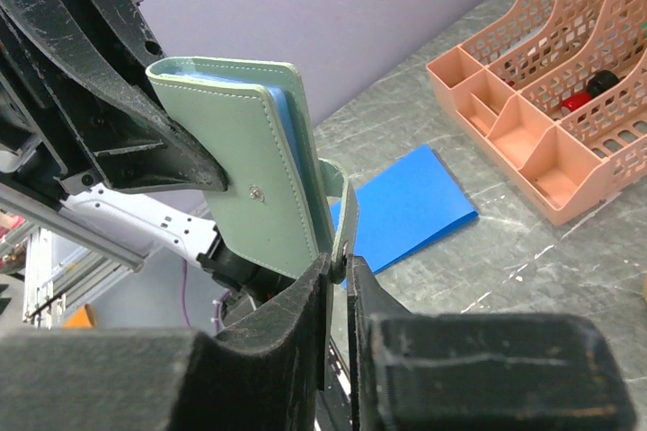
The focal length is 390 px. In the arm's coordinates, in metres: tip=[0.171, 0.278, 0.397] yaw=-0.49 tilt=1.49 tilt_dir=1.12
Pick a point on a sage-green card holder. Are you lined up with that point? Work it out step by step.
Sage-green card holder: at (270, 211)
Where the gripper would land, going straight down: (480, 410)
Offset right in the picture ≈ -0.034 m
Offset up in the picture ≈ 0.032 m
Picture right, in the arm's axes = (cos(yaw), sin(yaw)) = (cos(-0.49), sin(-0.49)) = (0.882, -0.471)
Picture up, in the arm's axes = (-sin(yaw), cos(yaw)) = (0.471, 0.882)
Move = offset right * picture right + offset up * picture up = -0.034 * (0.882, -0.471) + 0.032 * (0.471, 0.882) = (-0.015, 0.044) m
Goal = tip + move = (0.171, 0.278) + (-0.015, 0.044) = (0.156, 0.322) m
Length of the move = sqrt((-0.015)^2 + 0.044^2) = 0.046 m
Lined up (within 0.02 m)? 0.046 >= 0.02, so no
